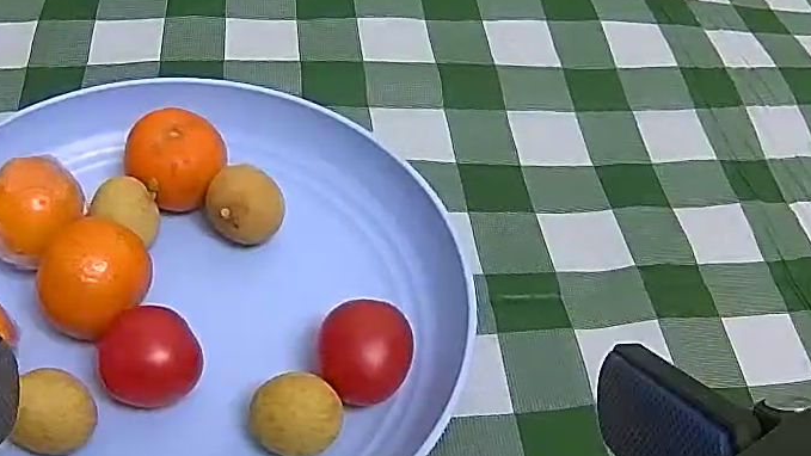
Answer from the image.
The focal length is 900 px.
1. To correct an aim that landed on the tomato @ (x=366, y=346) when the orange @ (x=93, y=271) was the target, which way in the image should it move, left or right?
left
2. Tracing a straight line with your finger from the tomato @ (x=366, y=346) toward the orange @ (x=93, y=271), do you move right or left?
left
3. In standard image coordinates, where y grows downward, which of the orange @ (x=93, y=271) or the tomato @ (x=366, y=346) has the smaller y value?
the orange
